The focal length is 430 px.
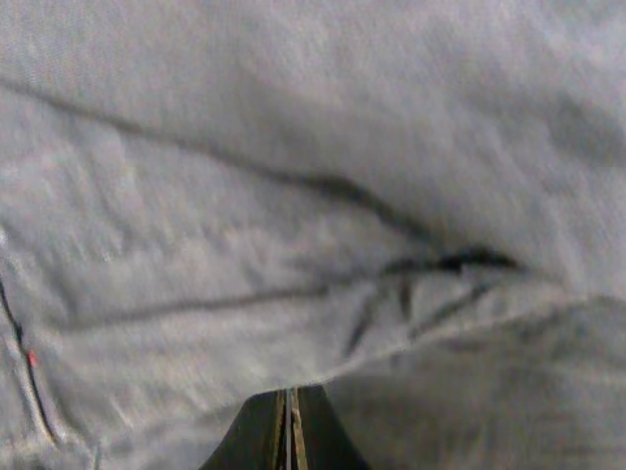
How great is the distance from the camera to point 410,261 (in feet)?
0.44

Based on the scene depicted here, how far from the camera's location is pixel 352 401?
0.13 m

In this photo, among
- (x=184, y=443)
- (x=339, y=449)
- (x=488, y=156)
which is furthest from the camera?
(x=488, y=156)

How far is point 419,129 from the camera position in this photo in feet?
0.41

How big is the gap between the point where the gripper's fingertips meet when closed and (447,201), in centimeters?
7.3

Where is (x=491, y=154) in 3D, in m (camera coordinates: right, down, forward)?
(0.055, -0.025, 0.133)

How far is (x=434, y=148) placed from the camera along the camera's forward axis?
0.418ft

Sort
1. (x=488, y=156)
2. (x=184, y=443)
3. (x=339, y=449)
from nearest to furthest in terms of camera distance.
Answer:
(x=339, y=449)
(x=184, y=443)
(x=488, y=156)

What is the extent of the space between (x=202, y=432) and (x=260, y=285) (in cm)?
4.3

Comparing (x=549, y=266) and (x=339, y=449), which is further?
(x=549, y=266)

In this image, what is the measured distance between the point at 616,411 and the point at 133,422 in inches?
6.35

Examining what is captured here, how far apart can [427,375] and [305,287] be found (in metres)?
0.05

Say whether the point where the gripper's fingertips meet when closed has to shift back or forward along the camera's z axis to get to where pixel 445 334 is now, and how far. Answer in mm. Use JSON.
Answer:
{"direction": "forward", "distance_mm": 41}

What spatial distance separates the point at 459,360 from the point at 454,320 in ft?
0.04

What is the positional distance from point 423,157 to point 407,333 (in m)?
0.05

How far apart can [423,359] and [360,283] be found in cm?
3.2

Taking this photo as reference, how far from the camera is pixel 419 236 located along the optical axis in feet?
0.44

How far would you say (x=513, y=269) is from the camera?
141 millimetres

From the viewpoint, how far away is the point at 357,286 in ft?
0.42

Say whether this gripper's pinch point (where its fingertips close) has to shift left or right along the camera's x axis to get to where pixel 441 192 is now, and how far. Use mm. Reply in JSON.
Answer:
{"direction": "right", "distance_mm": 44}

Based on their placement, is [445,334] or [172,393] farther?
[445,334]

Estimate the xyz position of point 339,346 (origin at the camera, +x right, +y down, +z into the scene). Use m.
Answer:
(0.008, 0.034, 0.128)

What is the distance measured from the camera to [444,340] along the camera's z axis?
0.14 metres

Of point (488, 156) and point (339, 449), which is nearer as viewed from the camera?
point (339, 449)

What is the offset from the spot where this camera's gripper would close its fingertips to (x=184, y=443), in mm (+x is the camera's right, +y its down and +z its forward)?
(-29, 22, 17)

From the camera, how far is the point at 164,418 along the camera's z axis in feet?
0.37

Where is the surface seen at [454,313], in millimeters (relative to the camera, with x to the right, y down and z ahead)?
(45, 25, 136)
